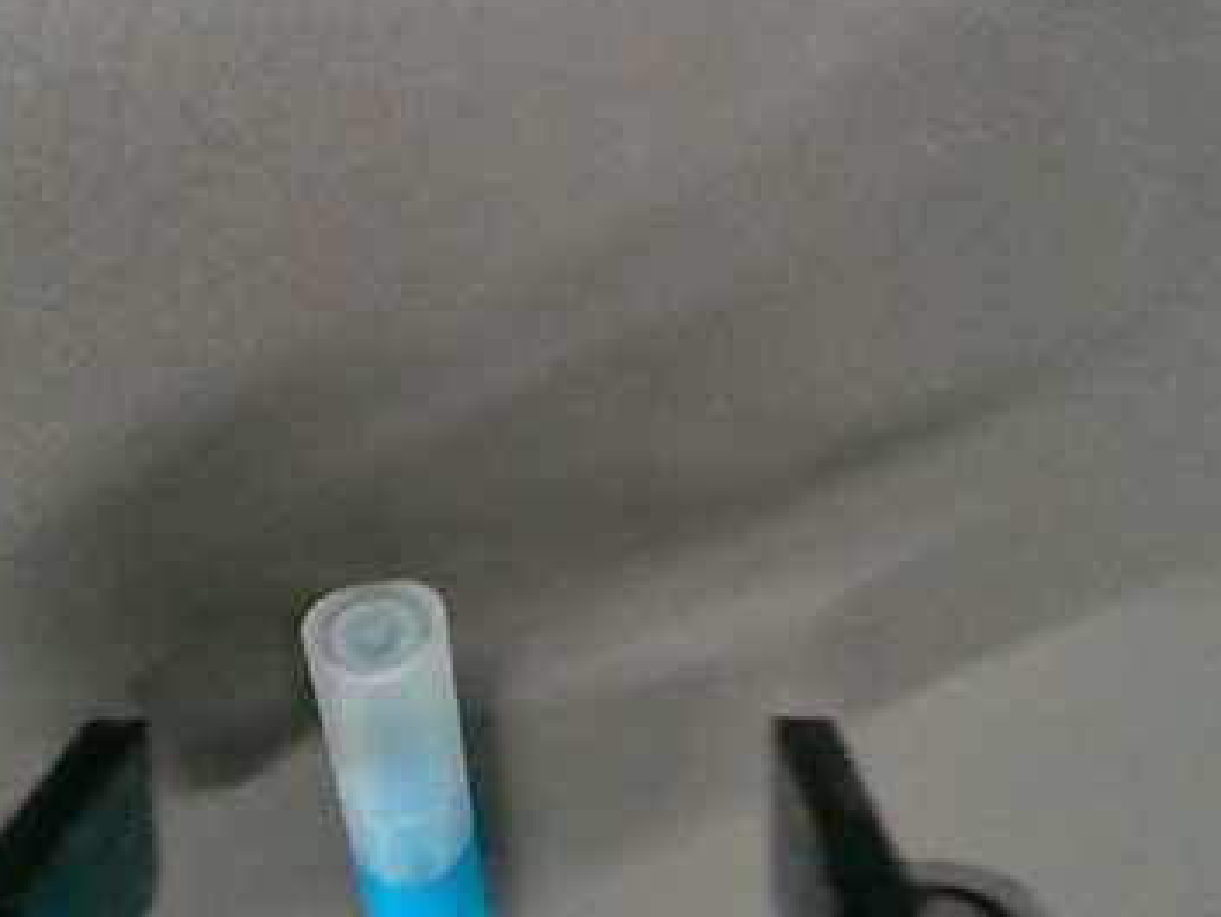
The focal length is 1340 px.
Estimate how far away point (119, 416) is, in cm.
13.3
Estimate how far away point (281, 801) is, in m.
0.165
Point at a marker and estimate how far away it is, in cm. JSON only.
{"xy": [378, 638], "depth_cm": 14.2}
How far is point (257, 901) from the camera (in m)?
0.174
